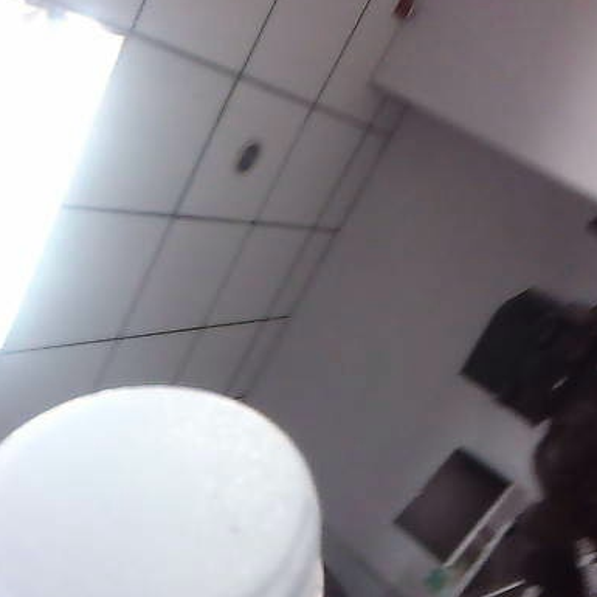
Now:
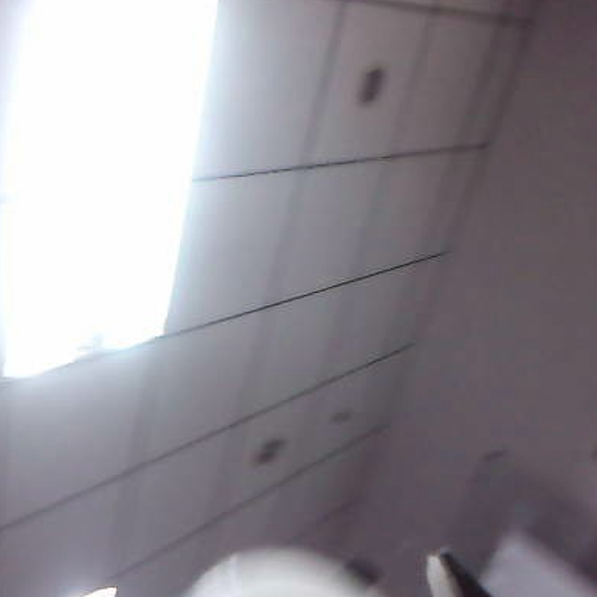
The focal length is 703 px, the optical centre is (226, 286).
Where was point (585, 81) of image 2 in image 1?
[431, 194]
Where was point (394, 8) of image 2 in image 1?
[285, 92]
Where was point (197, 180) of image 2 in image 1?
[68, 207]
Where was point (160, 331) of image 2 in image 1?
[0, 345]
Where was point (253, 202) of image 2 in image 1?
[121, 238]
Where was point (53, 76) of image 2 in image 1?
out of view
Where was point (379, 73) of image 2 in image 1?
[256, 148]
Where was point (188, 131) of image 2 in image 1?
[72, 159]
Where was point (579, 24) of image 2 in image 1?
[435, 143]
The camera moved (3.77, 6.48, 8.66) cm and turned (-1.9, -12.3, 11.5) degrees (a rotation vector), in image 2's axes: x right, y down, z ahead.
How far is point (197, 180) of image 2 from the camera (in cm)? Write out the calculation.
Same point in image 1: (68, 207)
Lens distortion: small
Without the rotation = (68, 207) rotated by (1.9, 12.3, -11.5) degrees = (206, 203)
Parallax in y = 203 − 180 = 23 px
Pixels from centre = 203 − 286 = -83 px
Depth = (focal length × move down − pixels from centre × move ahead) / parallax = (703 × 6.48 − (-83) × 8.66) / 23 = (4555.44 − (-718.78)) / 23 = 5274.22 / 23 = 229.3 cm
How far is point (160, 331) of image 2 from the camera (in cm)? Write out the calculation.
Same point in image 1: (0, 345)
Lens distortion: small
Without the rotation = (0, 345) rotated by (1.9, 12.3, -11.5) degrees = (171, 347)
Parallax in y = 347 − 331 = 16 px
Pixels from centre = 347 − 286 = 61 px
Depth = (focal length × move down − pixels from centre × move ahead) / parallax = (703 × 6.48 − 61 × 8.66) / 16 = (4555.44 − 528.26) / 16 = 4027.18 / 16 = 251.7 cm
